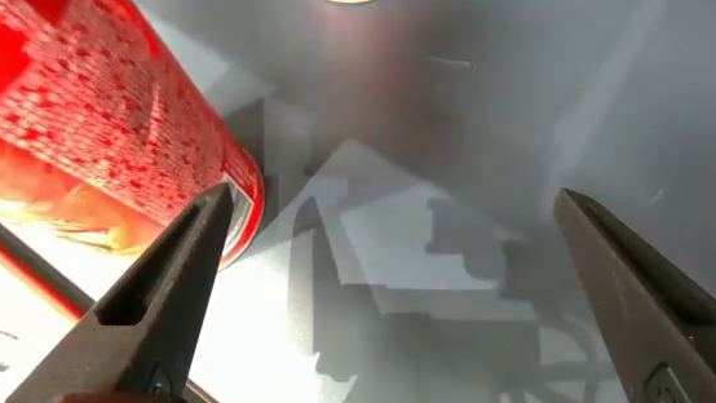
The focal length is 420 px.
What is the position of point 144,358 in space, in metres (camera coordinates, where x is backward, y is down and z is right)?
(-0.071, 0.026, -0.036)

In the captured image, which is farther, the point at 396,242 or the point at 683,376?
the point at 396,242

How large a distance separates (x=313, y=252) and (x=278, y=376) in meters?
0.052

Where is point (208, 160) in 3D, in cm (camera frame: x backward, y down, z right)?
(-14.2, -1.3, -4.9)

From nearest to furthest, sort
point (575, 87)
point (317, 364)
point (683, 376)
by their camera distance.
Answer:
1. point (683, 376)
2. point (317, 364)
3. point (575, 87)

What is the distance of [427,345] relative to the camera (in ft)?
0.543

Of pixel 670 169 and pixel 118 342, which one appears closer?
pixel 118 342

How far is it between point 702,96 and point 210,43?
25.1cm

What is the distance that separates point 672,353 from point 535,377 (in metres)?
0.097

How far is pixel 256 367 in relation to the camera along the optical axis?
168 millimetres

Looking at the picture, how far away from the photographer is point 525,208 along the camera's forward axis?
0.184m

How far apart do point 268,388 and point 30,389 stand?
11.2cm

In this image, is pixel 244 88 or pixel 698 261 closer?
pixel 698 261

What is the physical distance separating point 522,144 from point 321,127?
0.096m

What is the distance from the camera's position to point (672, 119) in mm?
197

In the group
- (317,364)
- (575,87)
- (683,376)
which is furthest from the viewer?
(575,87)

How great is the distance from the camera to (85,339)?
0.071m

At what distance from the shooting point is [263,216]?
19.2 cm

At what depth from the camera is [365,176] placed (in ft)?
0.643

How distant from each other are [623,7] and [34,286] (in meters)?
0.322

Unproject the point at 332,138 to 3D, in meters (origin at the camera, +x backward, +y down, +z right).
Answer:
(-0.205, -0.030, -0.012)

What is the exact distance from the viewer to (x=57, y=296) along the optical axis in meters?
0.189

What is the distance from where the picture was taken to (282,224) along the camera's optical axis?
19.0 centimetres
